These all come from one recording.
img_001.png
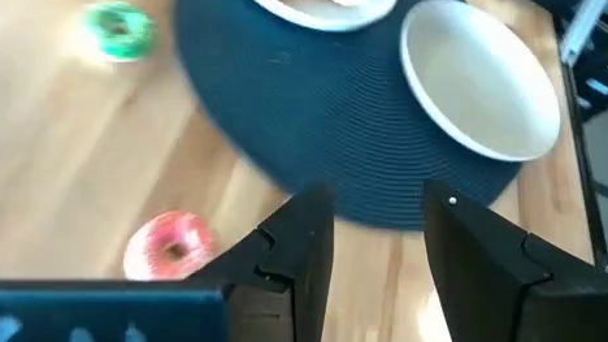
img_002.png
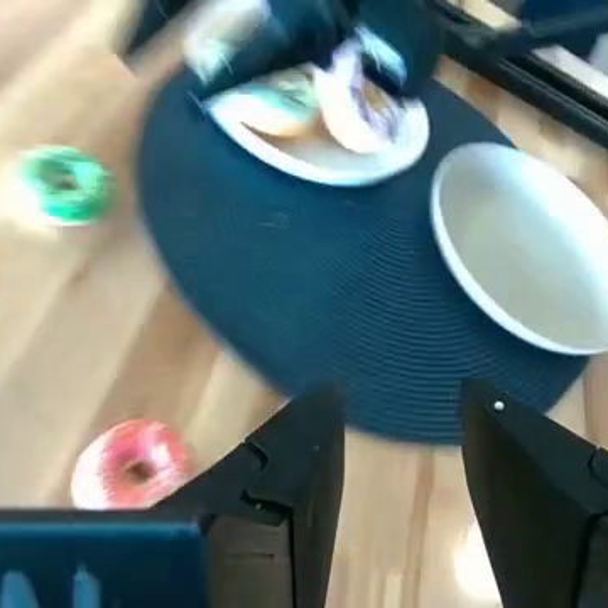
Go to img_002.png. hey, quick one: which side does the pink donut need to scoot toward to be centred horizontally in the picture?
Right.
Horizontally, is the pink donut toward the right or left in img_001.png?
Left.
